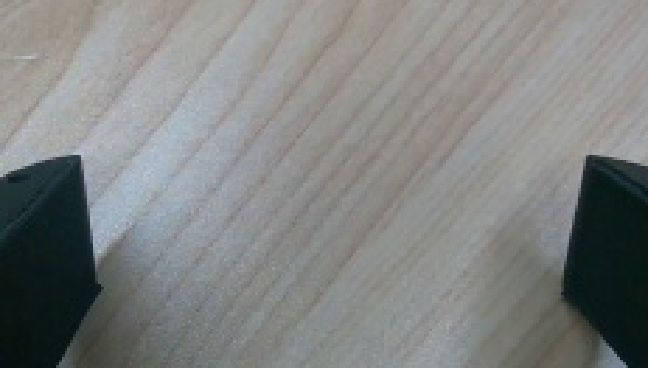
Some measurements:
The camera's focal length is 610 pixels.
Operator: Find the depth of the surface at <573, 130>. In mm, please. No need to be exact.
Robot: Around 118 mm.
Operator: I want to know how far the surface at <368, 155> is from the surface at <343, 237>. In mm, please. No need to be exact.
Robot: I get 17 mm.
Operator: Estimate the distance that separates the surface at <489, 304> and the surface at <573, 130>. In mm, please. No need to be exact.
Robot: roughly 39 mm
Operator: How long would a straight line from the surface at <382, 220> to the surface at <29, 285> be, in mm? No need to be exact.
Robot: They're about 59 mm apart.
Operator: Is the surface at <343, 237> in excess of 40 mm from the lens? Reply YES or NO.
Robot: YES
Operator: Say the depth of the surface at <523, 287>. In mm, please. No need to be exact.
Robot: 104 mm or so.
Operator: how far away is the surface at <382, 220> from the camera in this shot
In mm, please. No need to be exact.
Robot: The surface at <382, 220> sits about 108 mm away.
